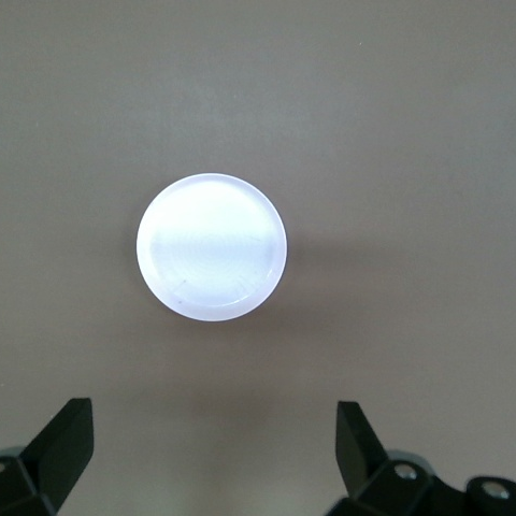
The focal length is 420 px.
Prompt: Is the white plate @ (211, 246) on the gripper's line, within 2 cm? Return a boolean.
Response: false

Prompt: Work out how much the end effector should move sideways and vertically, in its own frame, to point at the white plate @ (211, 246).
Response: left 0.029 m, up 0.033 m

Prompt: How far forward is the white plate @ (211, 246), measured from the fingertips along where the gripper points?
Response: 0.373 m

